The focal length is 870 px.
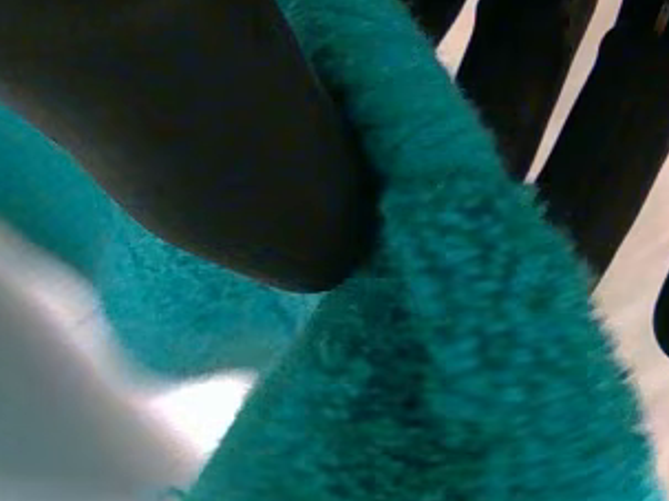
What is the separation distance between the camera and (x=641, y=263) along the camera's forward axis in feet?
1.84

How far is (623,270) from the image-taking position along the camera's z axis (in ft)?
1.86

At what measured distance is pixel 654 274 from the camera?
0.56 m

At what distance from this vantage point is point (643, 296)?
0.56m
